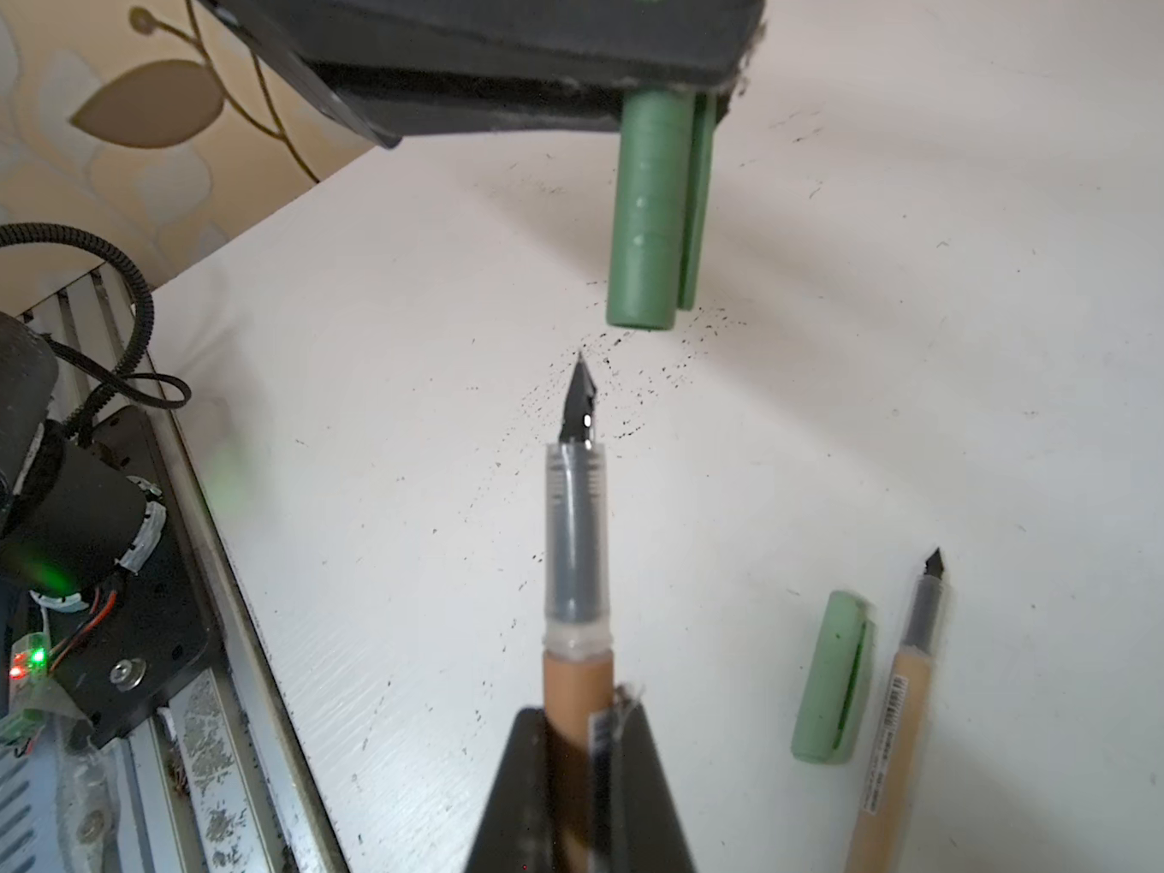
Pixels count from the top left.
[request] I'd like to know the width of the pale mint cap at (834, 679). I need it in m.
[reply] 0.023
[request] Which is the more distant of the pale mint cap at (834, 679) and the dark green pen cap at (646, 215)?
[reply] pale mint cap
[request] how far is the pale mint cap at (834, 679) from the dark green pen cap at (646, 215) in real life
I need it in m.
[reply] 0.179
